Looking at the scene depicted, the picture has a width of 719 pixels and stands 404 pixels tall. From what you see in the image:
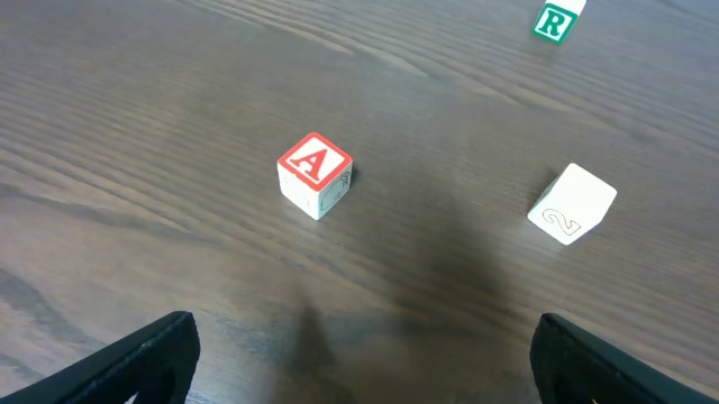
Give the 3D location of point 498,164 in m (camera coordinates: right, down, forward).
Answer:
(0.092, -0.026, 0.248)

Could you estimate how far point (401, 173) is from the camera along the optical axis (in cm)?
23.5

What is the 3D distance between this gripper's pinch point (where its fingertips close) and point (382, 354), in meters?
0.093

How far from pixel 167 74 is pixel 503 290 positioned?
0.870 feet

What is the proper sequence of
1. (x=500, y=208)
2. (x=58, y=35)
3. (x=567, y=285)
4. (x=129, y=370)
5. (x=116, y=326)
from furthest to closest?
1. (x=58, y=35)
2. (x=500, y=208)
3. (x=567, y=285)
4. (x=116, y=326)
5. (x=129, y=370)

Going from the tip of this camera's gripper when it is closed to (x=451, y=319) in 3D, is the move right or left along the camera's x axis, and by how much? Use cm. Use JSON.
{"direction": "right", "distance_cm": 4.7}

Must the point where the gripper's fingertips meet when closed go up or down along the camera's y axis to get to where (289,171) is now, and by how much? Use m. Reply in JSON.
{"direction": "up", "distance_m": 0.050}

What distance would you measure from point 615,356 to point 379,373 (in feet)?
0.406

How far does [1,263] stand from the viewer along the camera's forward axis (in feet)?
0.595

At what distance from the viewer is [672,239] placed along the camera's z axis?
231 millimetres

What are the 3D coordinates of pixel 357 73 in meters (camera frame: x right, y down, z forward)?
(-0.004, -0.099, 0.280)

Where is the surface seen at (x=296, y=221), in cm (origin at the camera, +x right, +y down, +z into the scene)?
(-3.8, 1.1, 21.0)

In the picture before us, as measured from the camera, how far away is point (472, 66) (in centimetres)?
29.8

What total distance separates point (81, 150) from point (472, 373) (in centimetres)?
25.6

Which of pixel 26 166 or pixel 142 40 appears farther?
pixel 142 40

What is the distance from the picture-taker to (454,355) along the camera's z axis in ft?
0.596

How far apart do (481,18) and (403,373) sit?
1.026 feet

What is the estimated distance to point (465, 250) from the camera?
0.696 feet

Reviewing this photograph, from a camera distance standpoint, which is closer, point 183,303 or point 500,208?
point 183,303

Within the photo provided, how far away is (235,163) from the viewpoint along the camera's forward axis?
226 mm

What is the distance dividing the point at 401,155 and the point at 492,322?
0.116 m

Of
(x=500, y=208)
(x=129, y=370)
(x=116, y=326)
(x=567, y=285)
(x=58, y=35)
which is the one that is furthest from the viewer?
(x=58, y=35)

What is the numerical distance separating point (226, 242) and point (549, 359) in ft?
0.541

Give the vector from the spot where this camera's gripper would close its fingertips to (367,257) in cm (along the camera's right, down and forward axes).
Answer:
(0.4, -0.3, 10.9)

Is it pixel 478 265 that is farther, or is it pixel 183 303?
pixel 478 265

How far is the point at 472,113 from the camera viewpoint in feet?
0.886

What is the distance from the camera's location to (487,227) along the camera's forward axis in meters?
0.222
